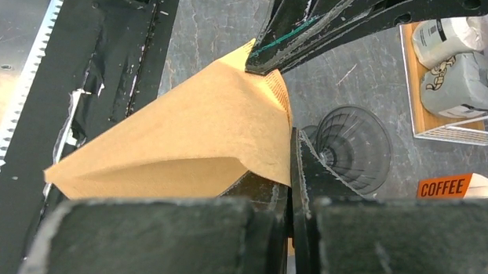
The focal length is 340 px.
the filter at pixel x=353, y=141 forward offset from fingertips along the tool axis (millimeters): 148
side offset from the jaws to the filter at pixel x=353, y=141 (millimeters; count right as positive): 77
